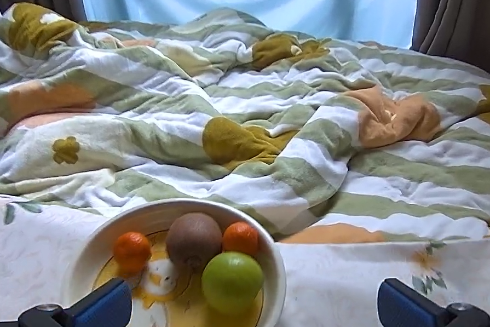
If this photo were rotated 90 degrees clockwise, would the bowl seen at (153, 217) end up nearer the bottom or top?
top
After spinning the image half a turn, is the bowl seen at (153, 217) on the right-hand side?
yes
